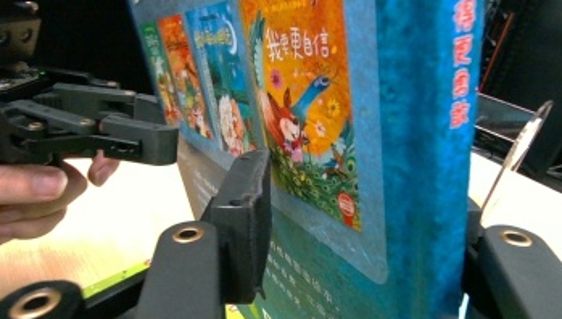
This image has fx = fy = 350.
Question: Give me the range from the camera to pixel (224, 253). Tell me briefly.
Answer: The depth is 8 cm.

Question: Estimate the distance from the camera to the cover at pixel (316, 136). Tell me briefly.
Answer: Approximately 8 cm.

Question: whats closer to the camera pixel (110, 282) or pixel (330, 316)
Tell me briefly.
Answer: Pixel (330, 316).

